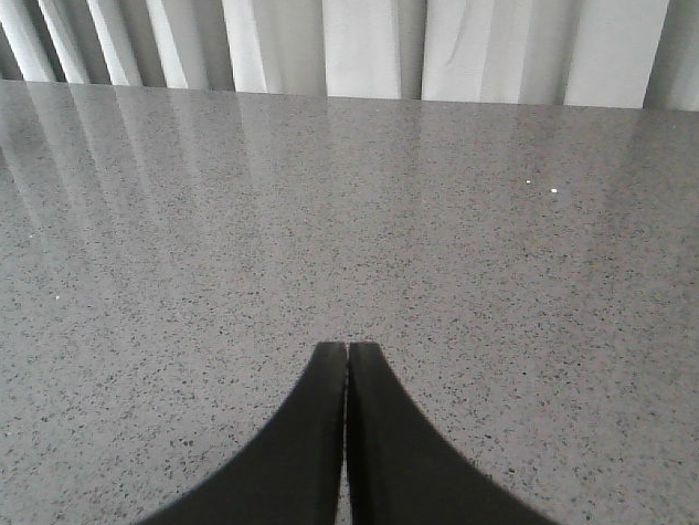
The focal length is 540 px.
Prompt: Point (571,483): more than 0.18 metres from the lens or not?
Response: yes

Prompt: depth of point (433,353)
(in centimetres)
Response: approx. 39.4 centimetres

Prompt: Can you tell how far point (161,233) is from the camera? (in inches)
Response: approx. 20.3 inches

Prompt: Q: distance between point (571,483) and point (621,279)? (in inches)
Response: approx. 7.8 inches

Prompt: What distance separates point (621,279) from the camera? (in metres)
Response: approx. 0.448 metres

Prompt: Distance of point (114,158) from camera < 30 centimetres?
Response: no

